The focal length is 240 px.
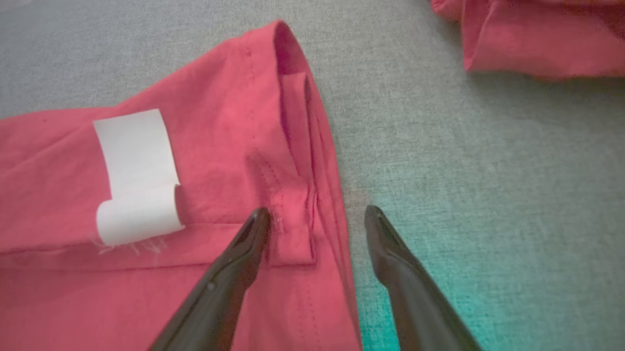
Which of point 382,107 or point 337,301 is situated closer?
point 337,301

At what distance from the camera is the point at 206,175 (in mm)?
101

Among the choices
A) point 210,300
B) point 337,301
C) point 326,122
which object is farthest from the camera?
point 326,122

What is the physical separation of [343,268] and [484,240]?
0.056m

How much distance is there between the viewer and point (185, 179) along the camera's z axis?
100mm

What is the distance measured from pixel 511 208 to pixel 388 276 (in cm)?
6.3

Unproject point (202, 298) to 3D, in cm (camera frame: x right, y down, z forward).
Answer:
(-3.0, 2.8, 6.4)

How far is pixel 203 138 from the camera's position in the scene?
0.338 ft

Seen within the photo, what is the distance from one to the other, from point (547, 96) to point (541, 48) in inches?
1.30

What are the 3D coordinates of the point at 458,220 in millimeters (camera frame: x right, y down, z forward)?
(59, 10, 96)

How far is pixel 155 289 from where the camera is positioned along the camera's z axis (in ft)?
0.316

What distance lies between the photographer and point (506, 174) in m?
0.100

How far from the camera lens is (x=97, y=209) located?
3.78 inches

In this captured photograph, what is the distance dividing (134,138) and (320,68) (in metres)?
0.095

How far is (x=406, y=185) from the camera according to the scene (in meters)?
0.101

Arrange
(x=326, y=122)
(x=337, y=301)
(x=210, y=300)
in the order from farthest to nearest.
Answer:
(x=326, y=122) > (x=337, y=301) > (x=210, y=300)

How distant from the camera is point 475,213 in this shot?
9.6 centimetres

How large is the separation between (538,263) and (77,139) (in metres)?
0.198

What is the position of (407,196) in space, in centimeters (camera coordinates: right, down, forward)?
(3.9, 0.1, 10.0)

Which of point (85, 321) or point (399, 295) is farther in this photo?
point (85, 321)

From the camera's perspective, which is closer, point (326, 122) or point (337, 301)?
point (337, 301)

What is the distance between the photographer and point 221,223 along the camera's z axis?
100 millimetres

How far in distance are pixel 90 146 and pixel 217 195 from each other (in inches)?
2.38
